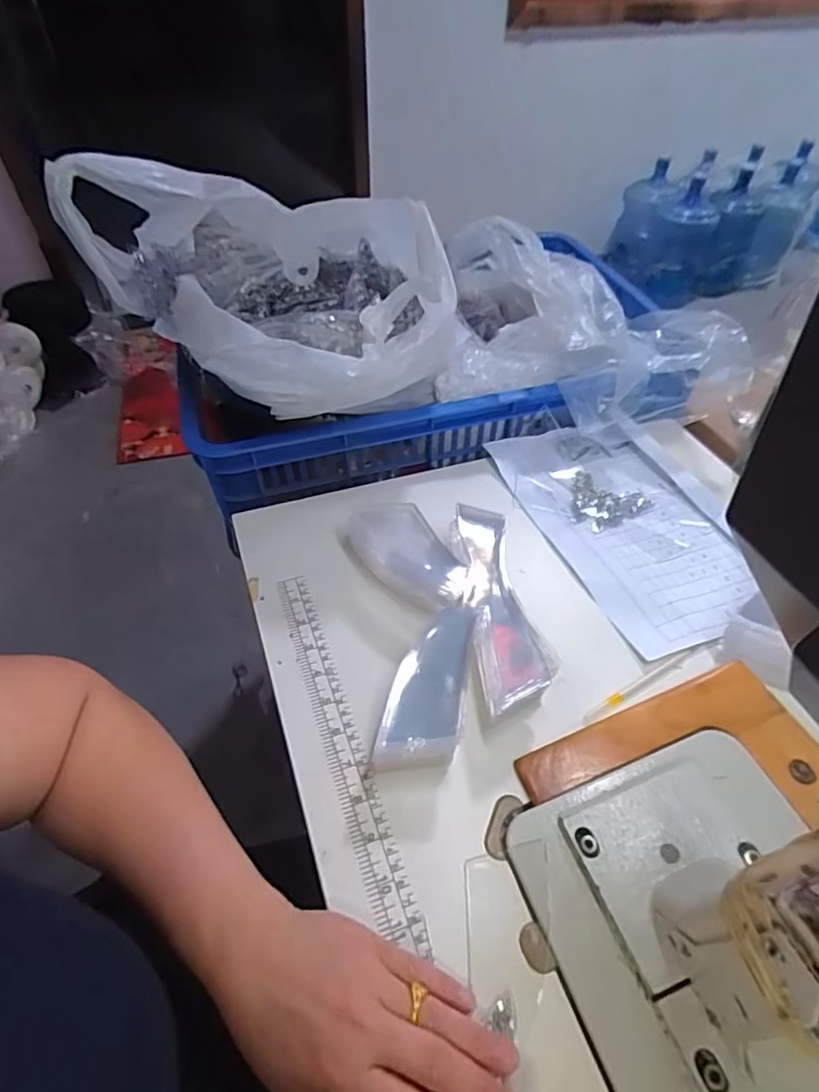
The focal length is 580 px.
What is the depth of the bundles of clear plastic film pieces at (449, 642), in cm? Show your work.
Edge pixels: (412, 503), (412, 766)
True span ≈ 21.1 cm
Span in the image = 766 − 503 = 263 px
Depth = focal length × true span / span in the image = 580 × 21.1 / 263 = 46.5 cm
